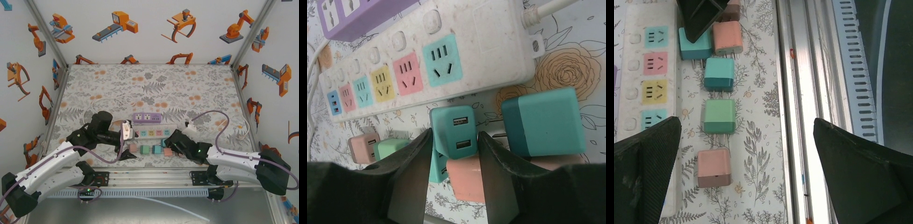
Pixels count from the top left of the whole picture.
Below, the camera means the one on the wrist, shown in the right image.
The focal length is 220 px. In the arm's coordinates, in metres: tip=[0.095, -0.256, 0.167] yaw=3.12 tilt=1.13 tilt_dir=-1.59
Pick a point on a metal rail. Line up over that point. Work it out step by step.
Metal rail: at (808, 100)
Where the gripper would land: (749, 137)
Error right in the image ≈ 0.088 m
Error up in the image ≈ 0.054 m
Image right, in the arm's axes = (cos(yaw), sin(yaw)) = (cos(3.12), sin(3.12)) = (-1.000, 0.022)
Image up, in the arm's axes = (-sin(yaw), cos(yaw)) = (-0.022, -1.000)
Move = error right × image right + error up × image up = 0.088 × (-1.000, 0.022) + 0.054 × (-0.022, -1.000) = (-0.089, -0.052) m
Goal = tip + move = (0.095, -0.256) + (-0.089, -0.052) = (0.006, -0.308) m
Length of the move = √((-0.089)² + (-0.052)²) = 0.103 m
Lined up before the move (within 0.02 m)? 0.103 ≥ 0.02, so no
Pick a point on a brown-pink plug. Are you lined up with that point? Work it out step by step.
Brown-pink plug: at (714, 167)
Where the gripper would land: (749, 137)
Error right in the image ≈ -0.044 m
Error up in the image ≈ -0.039 m
Image right, in the arm's axes = (cos(yaw), sin(yaw)) = (cos(3.12), sin(3.12)) = (-1.000, 0.022)
Image up, in the arm's axes = (-sin(yaw), cos(yaw)) = (-0.022, -1.000)
Move = error right × image right + error up × image up = -0.044 × (-1.000, 0.022) + (-0.039) × (-0.022, -1.000) = (0.045, 0.038) m
Goal = tip + move = (0.095, -0.256) + (0.045, 0.038) = (0.140, -0.218) m
Length of the move = √(0.045² + 0.038²) = 0.059 m
Lined up (within 0.02 m)? 0.059 ≥ 0.02, so no
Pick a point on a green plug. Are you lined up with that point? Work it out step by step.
Green plug: at (720, 116)
Where the gripper would land: (749, 137)
Error right in the image ≈ -0.039 m
Error up in the image ≈ 0.025 m
Image right, in the arm's axes = (cos(yaw), sin(yaw)) = (cos(3.12), sin(3.12)) = (-1.000, 0.022)
Image up, in the arm's axes = (-sin(yaw), cos(yaw)) = (-0.022, -1.000)
Move = error right × image right + error up × image up = -0.039 × (-1.000, 0.022) + 0.025 × (-0.022, -1.000) = (0.038, -0.026) m
Goal = tip + move = (0.095, -0.256) + (0.038, -0.026) = (0.133, -0.282) m
Length of the move = √(0.038² + (-0.026)²) = 0.046 m
Lined up (within 0.02 m)? 0.046 ≥ 0.02, so no
